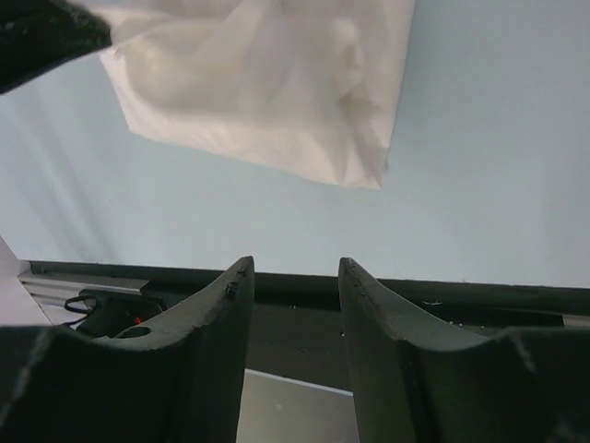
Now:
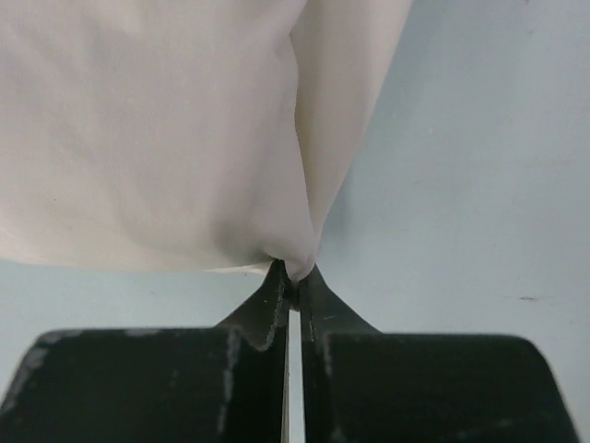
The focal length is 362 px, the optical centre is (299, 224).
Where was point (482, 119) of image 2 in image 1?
out of view
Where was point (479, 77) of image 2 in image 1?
out of view
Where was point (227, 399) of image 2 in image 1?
on the gripper
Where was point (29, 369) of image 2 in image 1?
on the gripper
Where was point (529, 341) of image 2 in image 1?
on the gripper
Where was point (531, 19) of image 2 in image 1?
out of view
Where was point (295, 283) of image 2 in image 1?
on the gripper
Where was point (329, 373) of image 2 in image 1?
on the gripper
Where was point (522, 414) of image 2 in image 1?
on the gripper
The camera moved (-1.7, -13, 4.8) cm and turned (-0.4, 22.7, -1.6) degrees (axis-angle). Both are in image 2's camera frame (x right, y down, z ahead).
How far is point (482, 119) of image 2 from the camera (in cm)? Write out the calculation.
In image 1: out of view, so can't triangulate
Depth by eye ≈ 13.1 cm
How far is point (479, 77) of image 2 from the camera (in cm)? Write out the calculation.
In image 1: out of view, so can't triangulate
Depth by eye ≈ 12.4 cm
